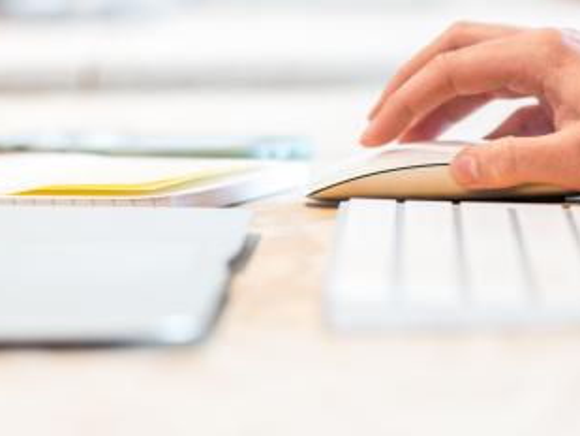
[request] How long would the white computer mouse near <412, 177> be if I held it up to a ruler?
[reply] Approximately 3.9 inches.
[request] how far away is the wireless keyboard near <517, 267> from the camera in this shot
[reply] 29.5 inches.
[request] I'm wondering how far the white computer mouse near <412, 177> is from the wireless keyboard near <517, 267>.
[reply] Straight line: 5.4 inches.
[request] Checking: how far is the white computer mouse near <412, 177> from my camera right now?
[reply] 34.7 inches, roughly.
